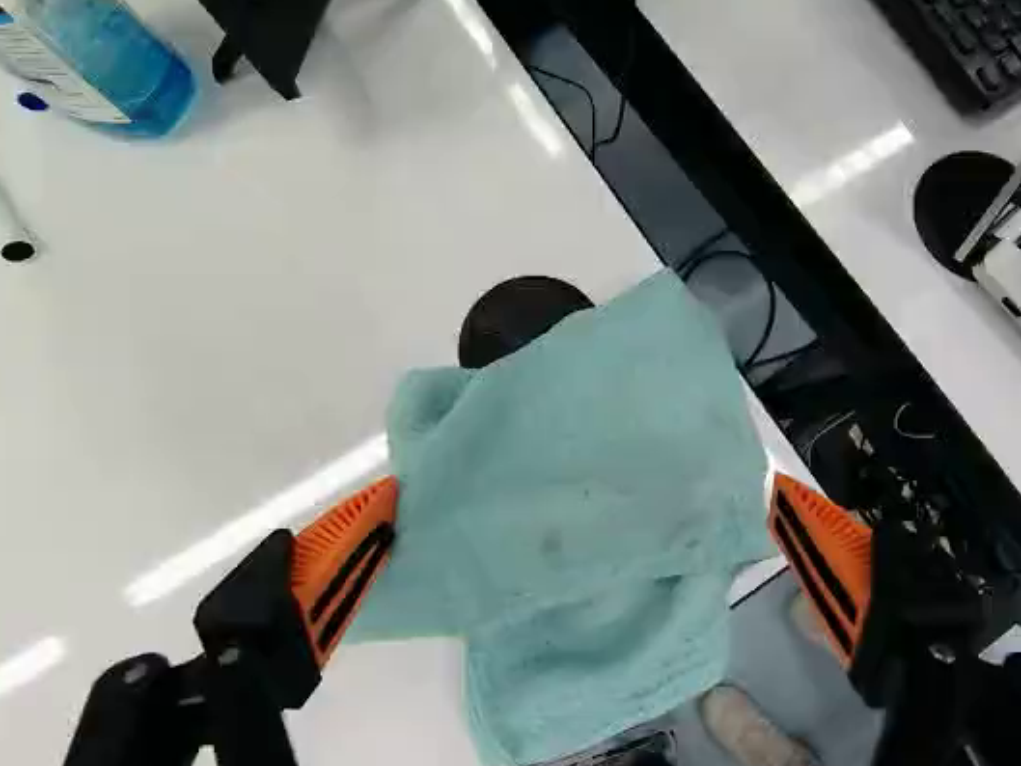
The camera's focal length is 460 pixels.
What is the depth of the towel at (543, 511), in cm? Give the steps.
Actual span ≈ 19.7 cm
Edges: (498, 359), (611, 736)
Span in the image = sqrt((611 - 498)^2 + (736 - 359)^2) = 394 px
Depth = focal length * actual span / span in the image = 460 * 19.7 / 394 = 23.0 cm
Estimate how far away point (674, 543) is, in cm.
23.5
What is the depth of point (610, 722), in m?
0.23
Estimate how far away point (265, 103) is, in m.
0.30
